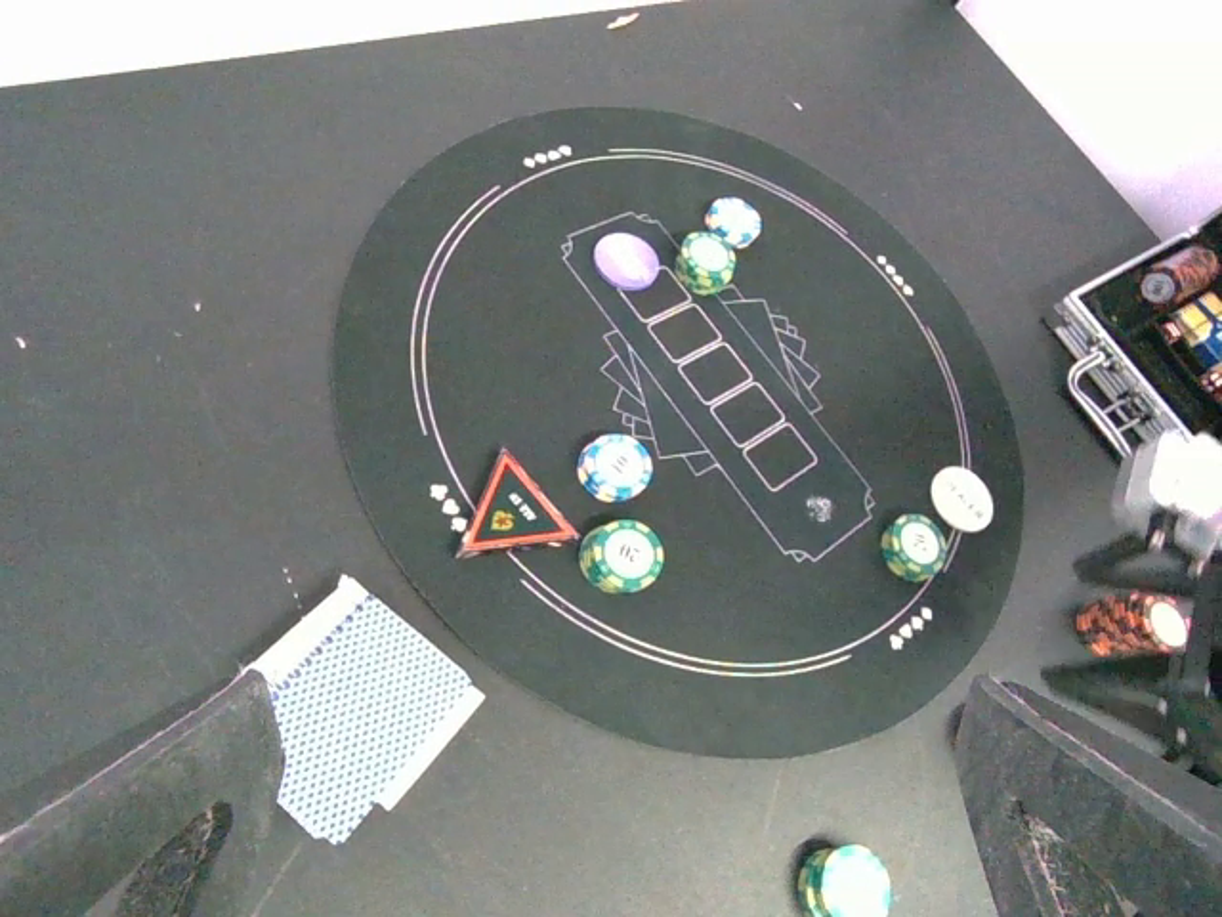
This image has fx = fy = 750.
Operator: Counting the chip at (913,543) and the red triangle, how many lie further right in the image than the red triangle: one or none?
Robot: one
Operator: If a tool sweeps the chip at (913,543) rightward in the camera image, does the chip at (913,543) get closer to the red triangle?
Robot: no
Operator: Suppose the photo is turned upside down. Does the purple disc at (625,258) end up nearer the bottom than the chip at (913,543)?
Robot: yes
